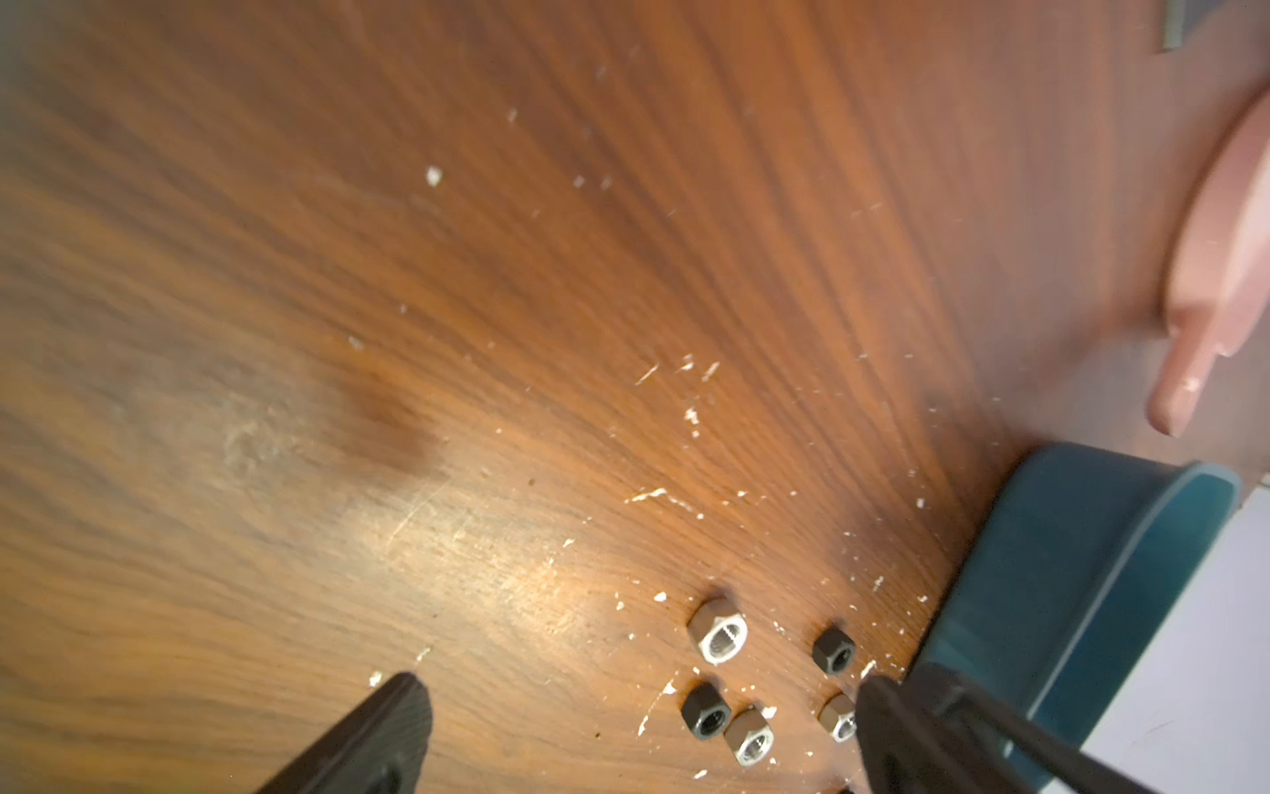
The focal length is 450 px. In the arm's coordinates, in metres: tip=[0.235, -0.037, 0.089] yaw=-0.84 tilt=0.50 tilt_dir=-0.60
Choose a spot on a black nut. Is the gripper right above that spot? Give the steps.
Black nut: at (708, 712)
Where the gripper would land: (542, 523)
Offset right in the picture ≈ 0.070 m
Offset up in the picture ≈ -0.111 m
Picture right, in the arm's axes = (cos(yaw), sin(yaw)) = (cos(-0.84), sin(-0.84)) = (0.667, -0.745)
Picture up, in the arm's axes = (-sin(yaw), cos(yaw)) = (0.745, 0.667)
Move = offset right × picture right + offset up × picture up = 0.070 × (0.667, -0.745) + (-0.111) × (0.745, 0.667) = (-0.036, -0.126) m
Goal = tip + move = (0.235, -0.037) + (-0.036, -0.126) = (0.199, -0.163) m
Length of the move = √((-0.036)² + (-0.126)²) = 0.131 m
Lined up (within 0.02 m)? 0.131 ≥ 0.02, so no
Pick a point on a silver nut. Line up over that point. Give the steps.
Silver nut: at (840, 709)
Where the gripper would land: (542, 523)
Offset right in the picture ≈ 0.176 m
Offset up in the picture ≈ -0.170 m
Picture right, in the arm's axes = (cos(yaw), sin(yaw)) = (cos(-0.84), sin(-0.84)) = (0.667, -0.745)
Picture up, in the arm's axes = (-sin(yaw), cos(yaw)) = (0.745, 0.667)
Move = offset right × picture right + offset up × picture up = 0.176 × (0.667, -0.745) + (-0.170) × (0.745, 0.667) = (-0.009, -0.245) m
Goal = tip + move = (0.235, -0.037) + (-0.009, -0.245) = (0.226, -0.282) m
Length of the move = √((-0.009)² + (-0.245)²) = 0.245 m
Lined up before moving (within 0.02 m)? 0.245 ≥ 0.02, so no
